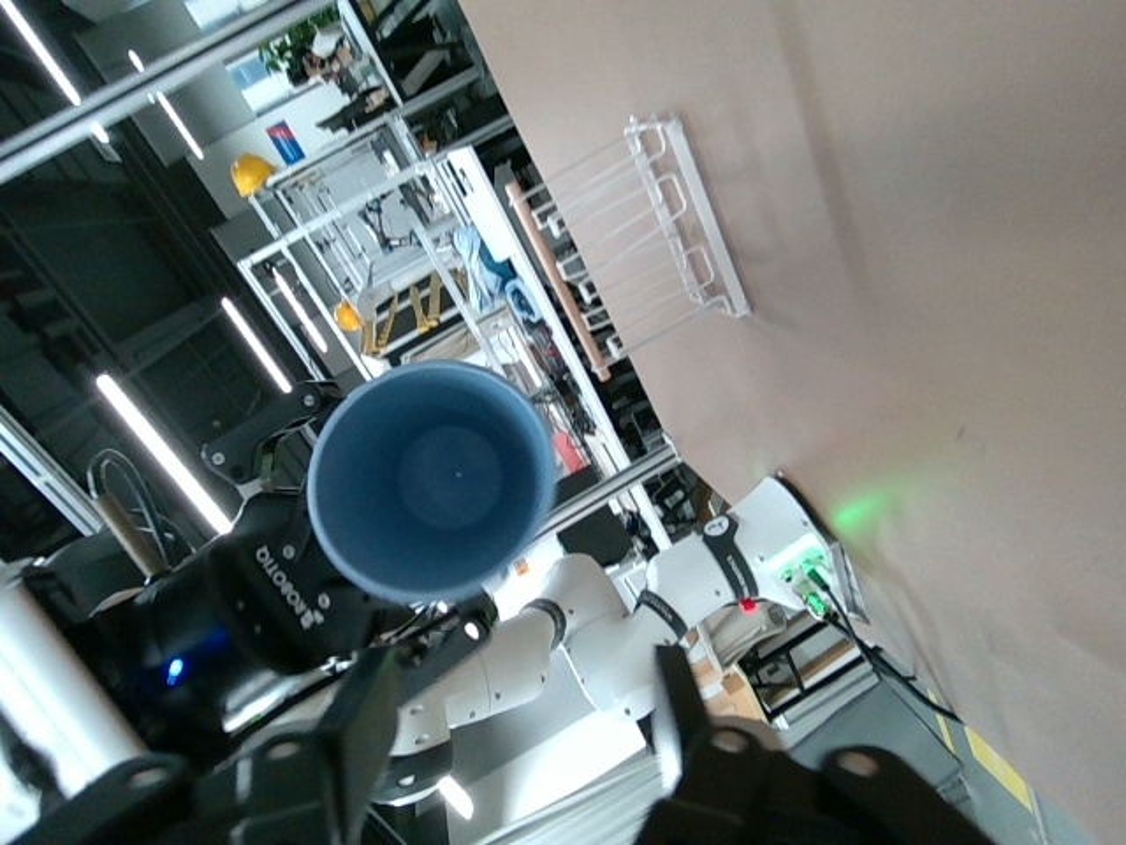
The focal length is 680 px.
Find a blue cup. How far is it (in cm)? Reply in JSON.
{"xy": [431, 470], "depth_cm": 22.9}
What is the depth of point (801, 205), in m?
0.58
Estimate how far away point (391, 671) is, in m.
0.15
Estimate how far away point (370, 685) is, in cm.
13.7
